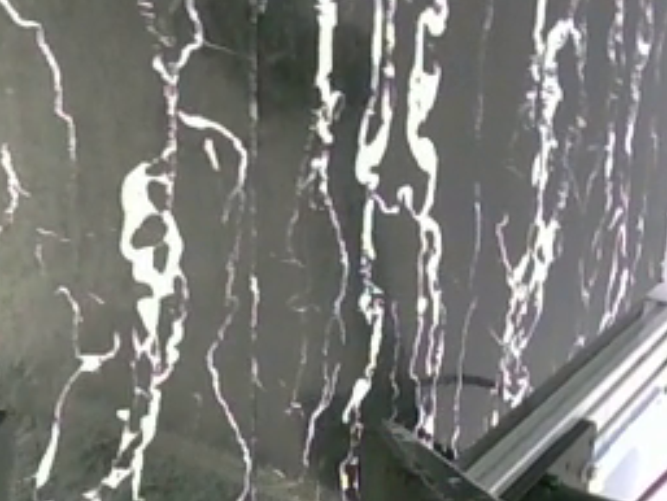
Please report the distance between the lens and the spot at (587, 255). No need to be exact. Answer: 657 millimeters.
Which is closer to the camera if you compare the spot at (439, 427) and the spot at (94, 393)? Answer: The spot at (94, 393).
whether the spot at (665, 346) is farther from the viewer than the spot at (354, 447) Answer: Yes.
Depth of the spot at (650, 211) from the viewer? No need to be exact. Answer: 752 millimeters.
